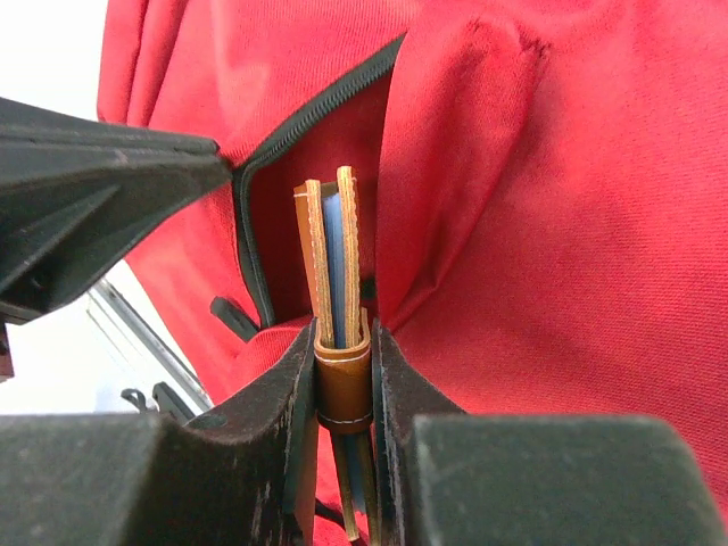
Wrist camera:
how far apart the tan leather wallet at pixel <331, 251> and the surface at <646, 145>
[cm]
11.4cm
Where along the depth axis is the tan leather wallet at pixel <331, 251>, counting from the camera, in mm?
112mm
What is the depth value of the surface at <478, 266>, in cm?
19.1cm
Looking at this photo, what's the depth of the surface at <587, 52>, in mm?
154mm
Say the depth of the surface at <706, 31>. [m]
0.133m
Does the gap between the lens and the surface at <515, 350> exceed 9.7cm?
yes
